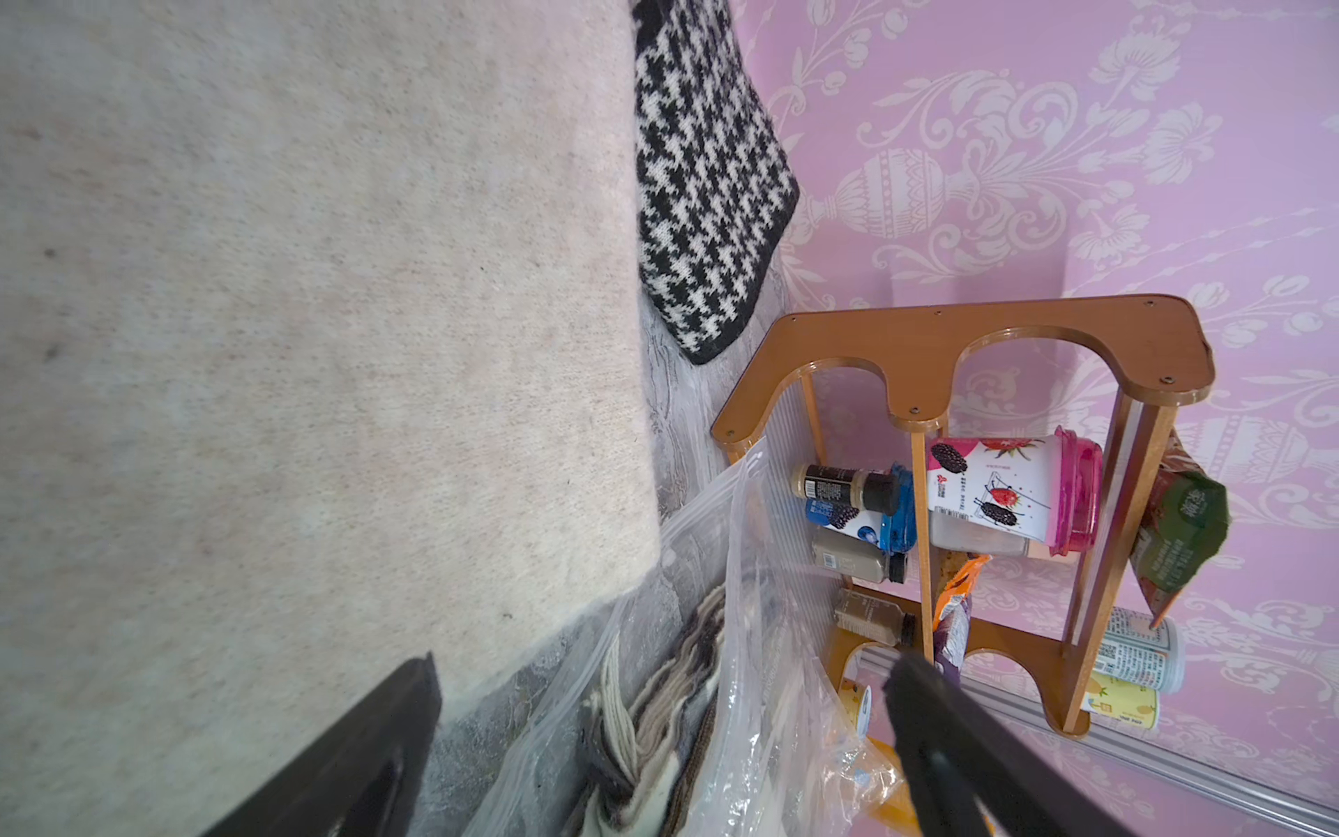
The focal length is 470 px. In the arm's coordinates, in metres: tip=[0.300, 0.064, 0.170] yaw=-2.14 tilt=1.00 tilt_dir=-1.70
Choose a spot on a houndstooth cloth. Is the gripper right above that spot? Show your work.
Houndstooth cloth: at (718, 187)
Going straight down, the gripper lands at: (416, 559)
Error right in the image ≈ 0.223 m
Error up in the image ≈ 0.169 m
Image right, in the arm's axes = (cos(yaw), sin(yaw)) = (cos(-2.14), sin(-2.14)) = (-0.539, -0.842)
Image up, in the arm's axes = (-sin(yaw), cos(yaw)) = (0.842, -0.539)
Move = error right · image right + error up · image up = 0.223 · (-0.539, -0.842) + 0.169 · (0.842, -0.539) = (0.022, -0.279) m
Goal = tip + move = (0.300, 0.064) + (0.022, -0.279) = (0.322, -0.215) m
Length of the move = √(0.022² + (-0.279)²) = 0.280 m
Lined up (within 0.02 m)? 0.280 ≥ 0.02, so no
